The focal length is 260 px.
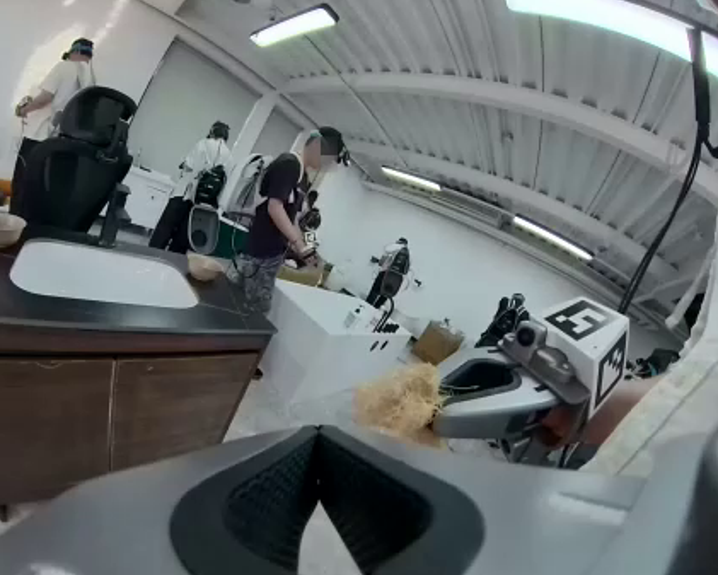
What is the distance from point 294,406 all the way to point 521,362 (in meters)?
1.62

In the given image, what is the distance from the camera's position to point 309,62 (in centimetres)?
259.3

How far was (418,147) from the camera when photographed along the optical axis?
12.334 ft

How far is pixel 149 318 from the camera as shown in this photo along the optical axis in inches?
15.88

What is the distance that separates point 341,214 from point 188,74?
3625 mm

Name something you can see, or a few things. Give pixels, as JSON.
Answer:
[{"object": "ribbed white ceiling", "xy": [376, 43]}]

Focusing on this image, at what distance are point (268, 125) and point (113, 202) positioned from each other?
4087 mm

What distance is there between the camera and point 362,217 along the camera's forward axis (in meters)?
5.39

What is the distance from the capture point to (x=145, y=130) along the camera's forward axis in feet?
7.86

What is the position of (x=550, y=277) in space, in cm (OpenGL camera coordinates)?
(320.4, 19.8, -394.4)

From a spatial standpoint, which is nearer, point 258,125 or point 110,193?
point 110,193

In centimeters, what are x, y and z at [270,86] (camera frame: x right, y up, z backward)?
(-124.3, 312.9, -326.6)

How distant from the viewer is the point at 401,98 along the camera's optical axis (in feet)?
8.81

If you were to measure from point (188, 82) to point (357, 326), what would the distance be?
3.89m

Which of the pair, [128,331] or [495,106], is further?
[495,106]

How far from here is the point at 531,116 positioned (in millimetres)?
1927

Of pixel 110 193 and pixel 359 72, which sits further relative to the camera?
pixel 359 72

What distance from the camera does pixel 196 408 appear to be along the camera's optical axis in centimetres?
57.4
